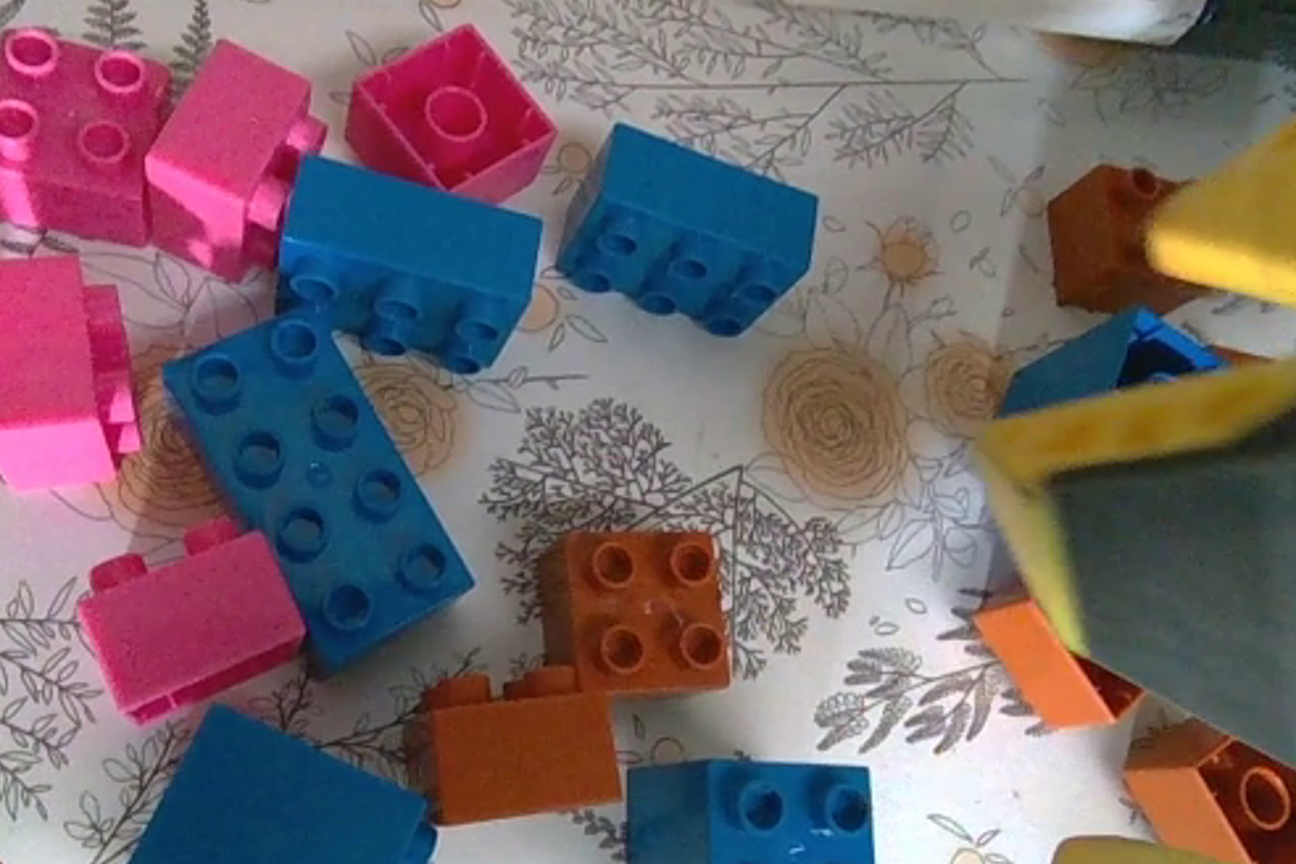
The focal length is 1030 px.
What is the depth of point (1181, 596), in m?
0.14
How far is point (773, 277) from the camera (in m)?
0.22
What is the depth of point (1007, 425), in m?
0.18
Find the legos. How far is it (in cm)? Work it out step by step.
Location: (314, 488)
Edges: (234, 335), (401, 631)
Size in pixels = √((401 − 234)² + (631 − 335)²) = 340 px
Real size ≈ 6.4 cm
Distance = focal length × real size ÷ size in pixels = 1030 × 6.4 ÷ 340 = 19.4 cm
